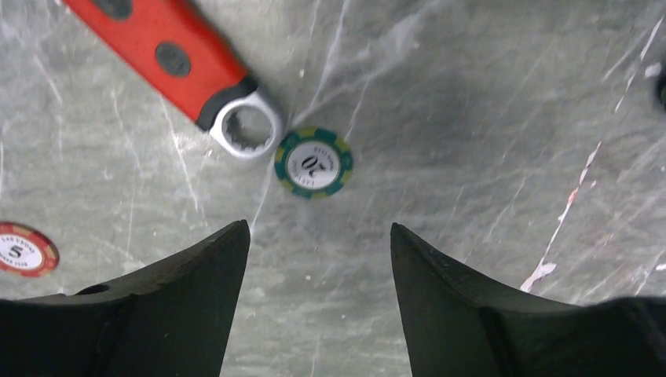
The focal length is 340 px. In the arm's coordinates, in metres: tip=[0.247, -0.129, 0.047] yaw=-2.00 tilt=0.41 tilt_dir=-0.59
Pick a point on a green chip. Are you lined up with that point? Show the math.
Green chip: at (312, 153)
Where the gripper would land: (316, 189)
Gap right in the image: about -0.001 m
Gap up in the image: about 0.022 m
Image right, in the arm's axes = (cos(yaw), sin(yaw)) = (cos(-2.00), sin(-2.00)) = (-0.416, -0.909)
Image up, in the arm's axes = (-sin(yaw), cos(yaw)) = (0.909, -0.416)
Move = gap right * image right + gap up * image up = -0.001 * (-0.416, -0.909) + 0.022 * (0.909, -0.416) = (0.020, -0.008) m
Goal = tip + move = (0.247, -0.129) + (0.020, -0.008) = (0.267, -0.137) m
Distance to move = sqrt(0.020^2 + (-0.008)^2) = 0.022 m
Lined up (within 0.02 m)? 0.022 >= 0.02, so no
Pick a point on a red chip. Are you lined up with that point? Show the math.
Red chip: at (28, 253)
Where the gripper would land: (316, 189)
Gap right in the image: about -0.170 m
Gap up in the image: about -0.040 m
Image right, in the arm's axes = (cos(yaw), sin(yaw)) = (cos(-2.00), sin(-2.00)) = (-0.416, -0.909)
Image up, in the arm's axes = (-sin(yaw), cos(yaw)) = (0.909, -0.416)
Move = gap right * image right + gap up * image up = -0.170 * (-0.416, -0.909) + (-0.040) * (0.909, -0.416) = (0.034, 0.171) m
Goal = tip + move = (0.247, -0.129) + (0.034, 0.171) = (0.281, 0.042) m
Distance to move = sqrt(0.034^2 + 0.171^2) = 0.174 m
Lined up (within 0.02 m)? 0.174 >= 0.02, so no
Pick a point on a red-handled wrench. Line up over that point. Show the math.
Red-handled wrench: at (155, 31)
Where the gripper would land: (316, 189)
Gap right in the image: about -0.061 m
Gap up in the image: about 0.079 m
Image right, in the arm's axes = (cos(yaw), sin(yaw)) = (cos(-2.00), sin(-2.00)) = (-0.416, -0.909)
Image up, in the arm's axes = (-sin(yaw), cos(yaw)) = (0.909, -0.416)
Move = gap right * image right + gap up * image up = -0.061 * (-0.416, -0.909) + 0.079 * (0.909, -0.416) = (0.097, 0.023) m
Goal = tip + move = (0.247, -0.129) + (0.097, 0.023) = (0.344, -0.106) m
Distance to move = sqrt(0.097^2 + 0.023^2) = 0.100 m
Lined up before moving (within 0.02 m)? 0.100 >= 0.02, so no
